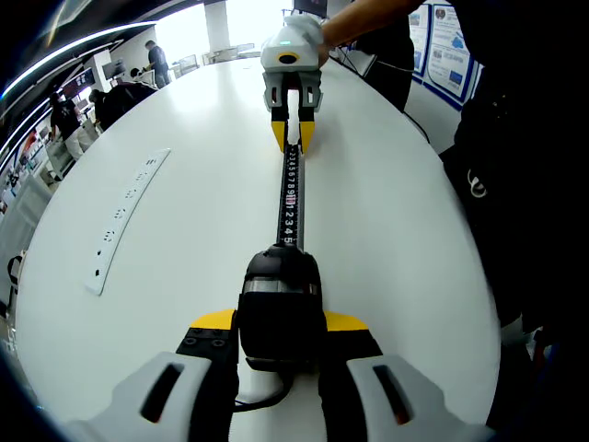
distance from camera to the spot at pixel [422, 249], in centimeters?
approximately 19.3cm
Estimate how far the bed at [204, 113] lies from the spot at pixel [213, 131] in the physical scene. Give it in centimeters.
I can't find the bed in this picture.
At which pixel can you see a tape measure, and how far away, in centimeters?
[281, 309], 8.3cm
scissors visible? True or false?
false
